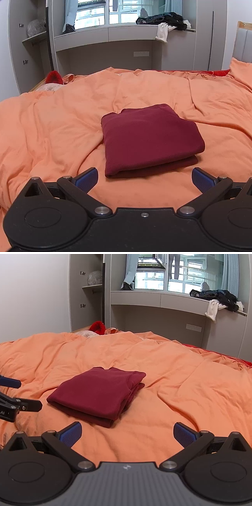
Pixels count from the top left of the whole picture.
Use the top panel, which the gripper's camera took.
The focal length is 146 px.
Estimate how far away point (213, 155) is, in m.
0.303
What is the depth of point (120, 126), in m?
0.350
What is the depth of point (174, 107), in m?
0.539
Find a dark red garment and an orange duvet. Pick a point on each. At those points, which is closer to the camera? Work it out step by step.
Dark red garment: at (151, 139), depth ≈ 30.9 cm
Orange duvet: at (56, 120), depth ≈ 43.1 cm
Compare the depths: 30.9 < 43.1
Closer to the camera: dark red garment
